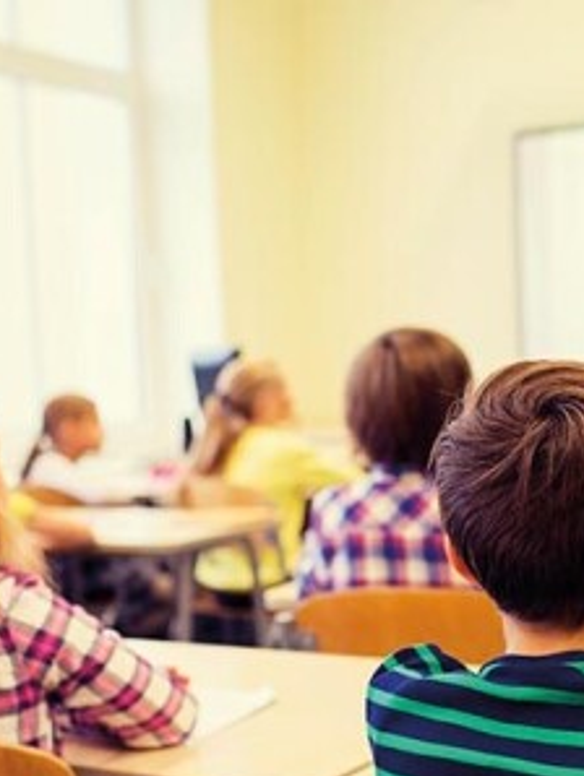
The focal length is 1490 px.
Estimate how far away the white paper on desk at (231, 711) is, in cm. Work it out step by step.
Opposite edges: (195, 698), (274, 698)
True size ≈ 10.3 cm
Size in pixels = 274 − 195 = 79 px
Distance from the camera = focal length × true size ÷ size in pixels = 1490 × 10.3 ÷ 79 = 194.3 cm
